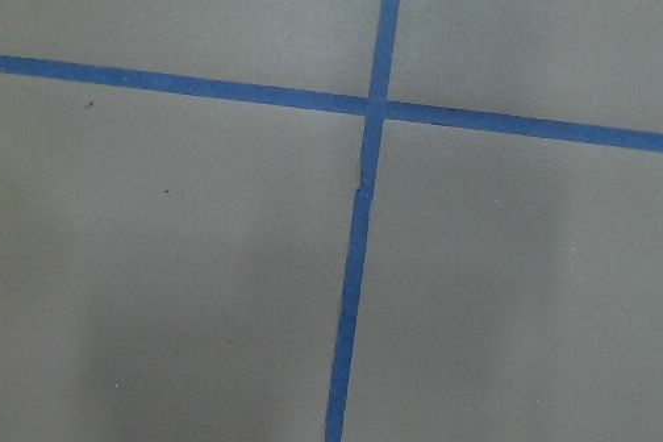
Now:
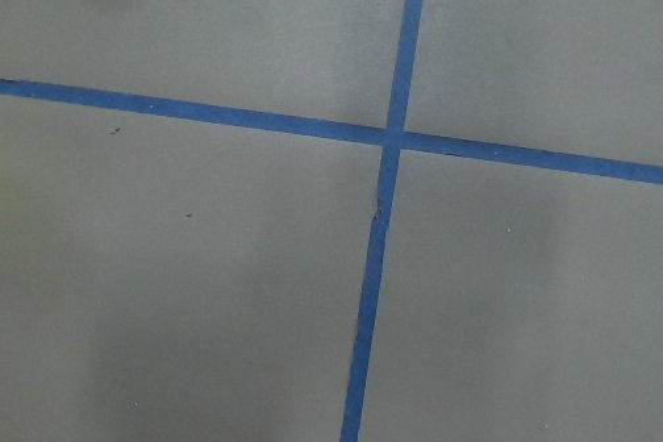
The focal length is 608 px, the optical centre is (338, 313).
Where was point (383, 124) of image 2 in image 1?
[365, 93]
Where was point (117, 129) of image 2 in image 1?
[91, 103]
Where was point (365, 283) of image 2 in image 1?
[349, 258]
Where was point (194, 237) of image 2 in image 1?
[172, 214]
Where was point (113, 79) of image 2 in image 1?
[86, 51]
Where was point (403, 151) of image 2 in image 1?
[386, 121]
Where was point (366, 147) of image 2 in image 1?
[348, 118]
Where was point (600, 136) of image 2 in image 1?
[590, 102]
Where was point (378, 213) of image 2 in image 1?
[361, 186]
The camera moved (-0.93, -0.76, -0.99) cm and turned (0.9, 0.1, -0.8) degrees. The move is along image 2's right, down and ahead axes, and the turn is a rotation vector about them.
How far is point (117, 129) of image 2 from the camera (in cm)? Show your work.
Match in image 1: (91, 103)
Lens distortion: small
Without the rotation = (91, 103) rotated by (-0.9, -0.1, 0.8) degrees = (94, 110)
Shift in x = 94 − 117 = -23 px
Pixels from centre = 94 − 338 = -244 px
Depth = (focal length × move right − pixels from centre × move ahead) / shift = (608 × (-0.93) − (-244) × (-0.99)) / (-23) = (-565.44 − 241.56) / (-23) = -807 / (-23) = 35.1 cm
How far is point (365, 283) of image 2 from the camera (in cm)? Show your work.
Match in image 1: (349, 258)
Lens distortion: small
Without the rotation = (349, 258) rotated by (-0.9, -0.1, 0.8) degrees = (349, 268)
Shift in x = 349 − 365 = -16 px
Pixels from centre = 349 − 338 = 11 px
Depth = (focal length × move right − pixels from centre × move ahead) / shift = (608 × (-0.93) − 11 × (-0.99)) / (-16) = (-565.44 − (-10.89)) / (-16) = -554.55 / (-16) = 34.7 cm
